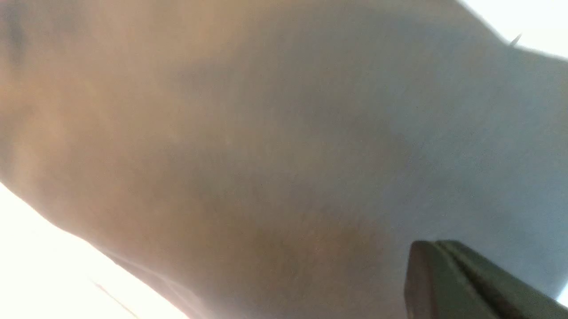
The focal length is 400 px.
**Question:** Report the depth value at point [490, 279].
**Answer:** 8.9cm.

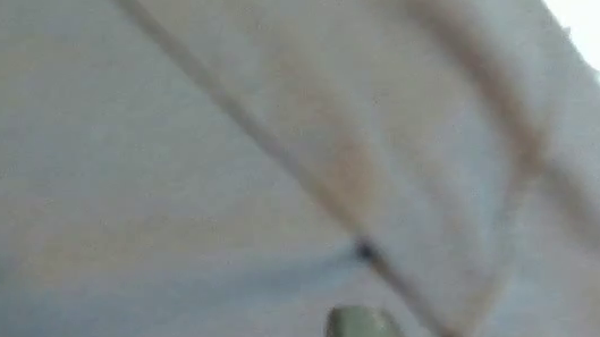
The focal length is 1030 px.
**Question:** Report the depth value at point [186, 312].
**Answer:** 28.1cm.

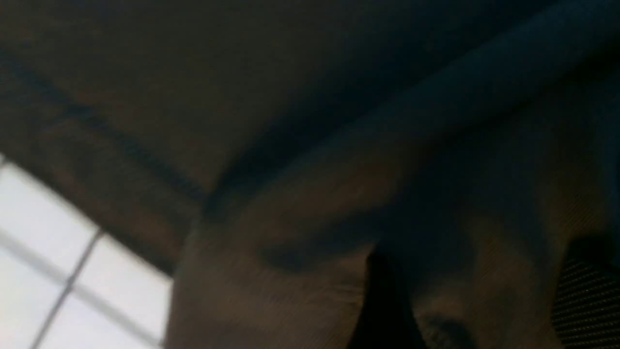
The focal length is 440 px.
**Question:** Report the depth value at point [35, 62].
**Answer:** 13.3cm.

